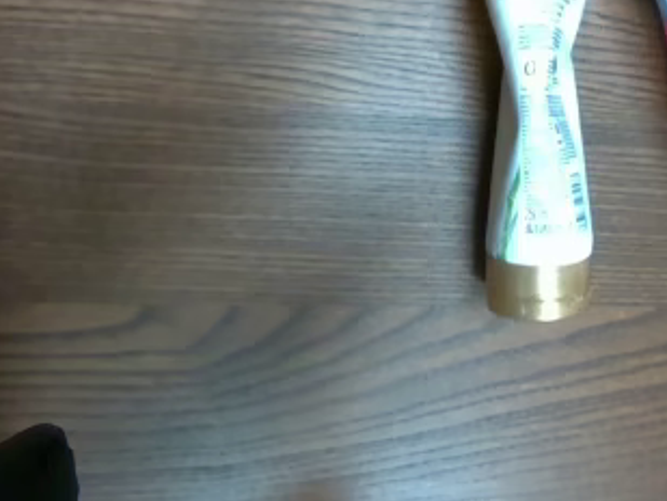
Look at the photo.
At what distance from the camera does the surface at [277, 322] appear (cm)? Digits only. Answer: 34.0
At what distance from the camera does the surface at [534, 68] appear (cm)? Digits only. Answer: 27.9
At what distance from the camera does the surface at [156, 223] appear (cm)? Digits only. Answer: 33.0
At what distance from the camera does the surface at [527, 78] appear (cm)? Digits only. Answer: 27.9
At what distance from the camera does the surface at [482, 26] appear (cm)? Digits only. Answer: 31.8
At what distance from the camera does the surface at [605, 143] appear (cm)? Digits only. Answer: 32.9
